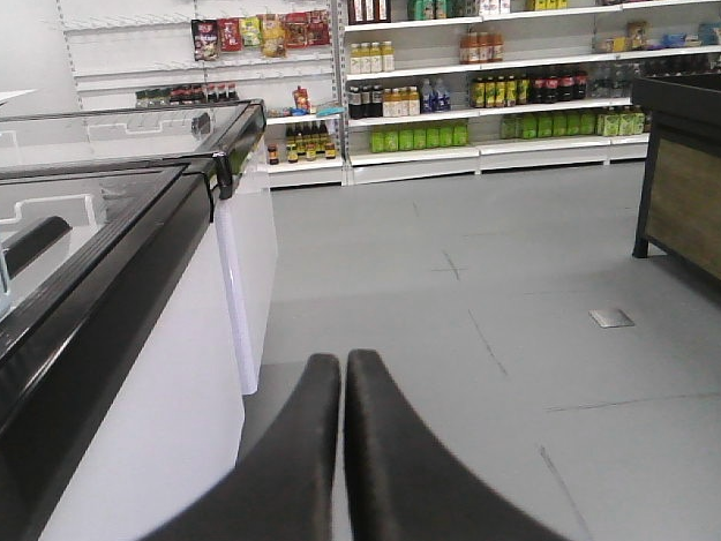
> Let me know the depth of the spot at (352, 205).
Depth: 3.46 meters.
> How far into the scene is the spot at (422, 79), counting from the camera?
Looks like 3.92 meters.
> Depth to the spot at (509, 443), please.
I'd estimate 1.50 meters.
